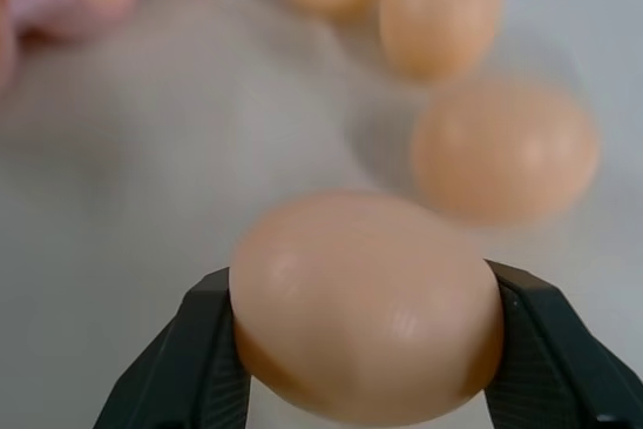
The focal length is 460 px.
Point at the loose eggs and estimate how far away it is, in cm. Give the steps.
Position in the image: (365, 305)
Edges: (232, 309), (501, 309)
Size in pixels = 501 - 232 = 269 px
Physical size ~ 4.4 cm
Depth = focal length * physical size / size in pixels = 460 * 4.4 / 269 = 7.5 cm
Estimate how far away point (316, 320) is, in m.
0.070
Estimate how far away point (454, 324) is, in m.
0.072
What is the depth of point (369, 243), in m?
0.076
